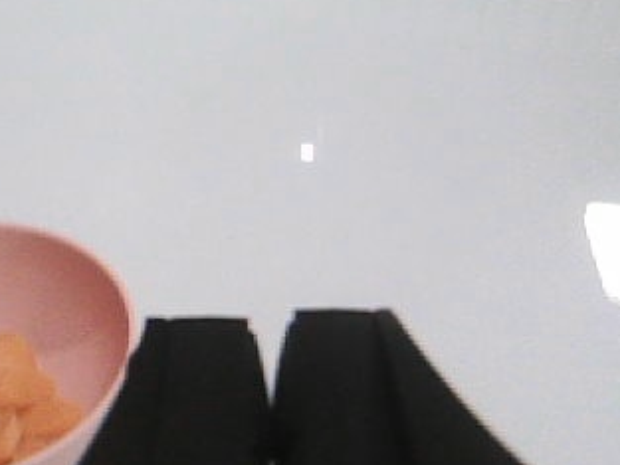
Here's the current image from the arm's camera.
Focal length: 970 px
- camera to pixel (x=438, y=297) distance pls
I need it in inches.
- ~20.0in
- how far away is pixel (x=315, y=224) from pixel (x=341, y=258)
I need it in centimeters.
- ~2.9cm
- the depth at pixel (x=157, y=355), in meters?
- ~0.107m
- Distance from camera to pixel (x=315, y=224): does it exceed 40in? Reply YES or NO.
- NO
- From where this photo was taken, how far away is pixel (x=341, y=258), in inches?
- ~20.5in
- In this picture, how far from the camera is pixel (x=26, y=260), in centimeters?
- ~41.9cm
